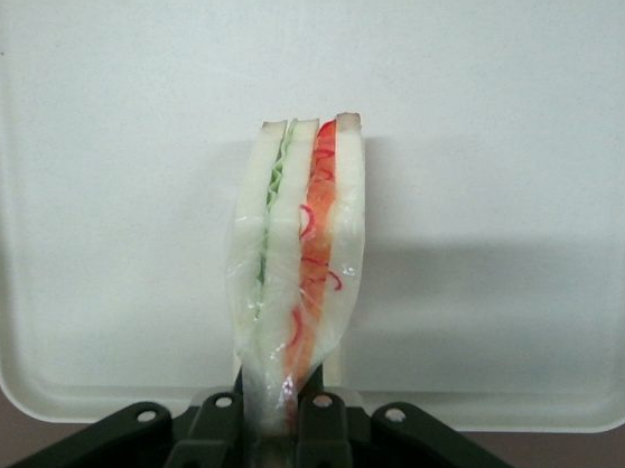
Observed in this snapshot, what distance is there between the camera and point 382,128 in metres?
0.236

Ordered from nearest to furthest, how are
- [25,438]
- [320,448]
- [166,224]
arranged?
[320,448], [166,224], [25,438]

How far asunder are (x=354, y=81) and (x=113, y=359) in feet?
0.714

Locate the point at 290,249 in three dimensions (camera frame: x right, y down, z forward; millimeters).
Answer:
(-7, 5, 142)

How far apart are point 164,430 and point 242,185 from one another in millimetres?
83

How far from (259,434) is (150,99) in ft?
0.627

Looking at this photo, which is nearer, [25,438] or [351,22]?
[351,22]

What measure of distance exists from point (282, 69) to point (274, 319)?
0.498 ft

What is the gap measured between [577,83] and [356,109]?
0.118 m

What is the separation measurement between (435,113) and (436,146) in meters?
0.017

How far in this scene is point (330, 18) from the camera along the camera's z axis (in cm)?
22.8

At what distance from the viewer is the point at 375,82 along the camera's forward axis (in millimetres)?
232

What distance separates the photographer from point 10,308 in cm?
26.3

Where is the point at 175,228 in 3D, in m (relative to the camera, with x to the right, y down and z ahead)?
(-0.079, -0.003, 0.252)

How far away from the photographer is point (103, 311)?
0.262 meters

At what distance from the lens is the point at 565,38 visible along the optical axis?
224mm

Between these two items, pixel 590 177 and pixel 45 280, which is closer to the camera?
pixel 590 177

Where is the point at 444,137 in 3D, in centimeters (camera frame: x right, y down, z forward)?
(7.2, -5.3, 23.5)

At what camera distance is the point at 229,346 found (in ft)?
0.857

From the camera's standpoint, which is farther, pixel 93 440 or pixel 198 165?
pixel 198 165

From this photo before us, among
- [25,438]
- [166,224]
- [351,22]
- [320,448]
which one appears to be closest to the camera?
[320,448]

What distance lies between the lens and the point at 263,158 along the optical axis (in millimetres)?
167

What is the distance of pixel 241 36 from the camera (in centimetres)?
23.2
